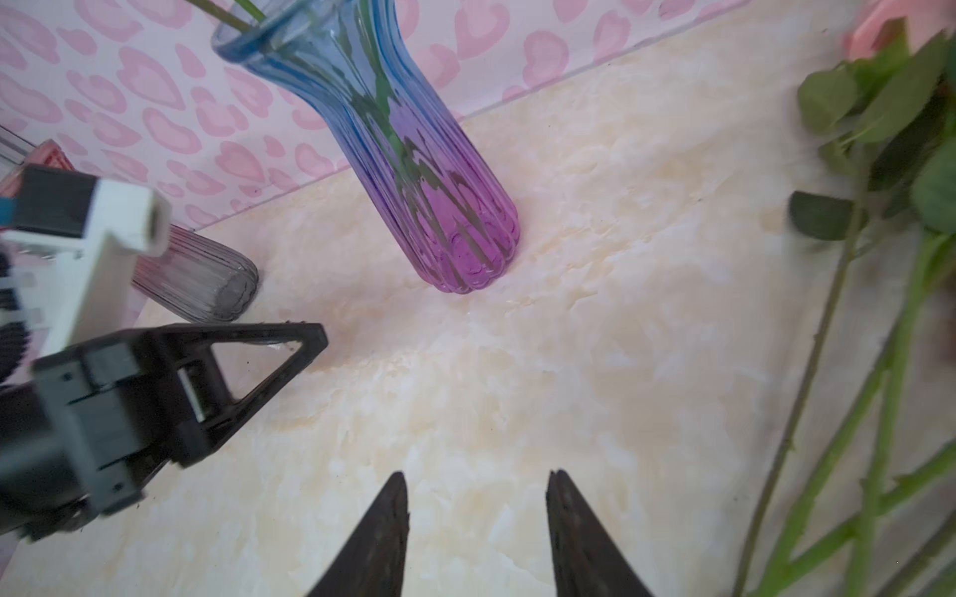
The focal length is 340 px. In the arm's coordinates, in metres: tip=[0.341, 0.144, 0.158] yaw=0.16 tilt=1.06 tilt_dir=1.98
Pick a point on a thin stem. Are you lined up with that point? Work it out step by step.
Thin stem: at (861, 560)
Spot straight below the gripper: (568, 503)
Gap right in the picture ~ 0.121 m
Gap up in the picture ~ -0.023 m
Picture right, in the arm's axes = (cos(yaw), sin(yaw)) = (cos(0.16), sin(0.16)) = (0.987, 0.159)
Picture up, in the arm's axes = (-sin(yaw), cos(yaw)) = (-0.159, 0.987)
Move = gap right * picture right + gap up * picture up = 0.121 * (0.987, 0.159) + (-0.023) * (-0.159, 0.987) = (0.123, -0.003) m
Goal = tip + move = (0.341, 0.144) + (0.123, -0.003) = (0.464, 0.141) m
Length of the move = sqrt(0.123**2 + (-0.003)**2) = 0.123 m
Lined up (within 0.02 m)? 0.123 >= 0.02, so no
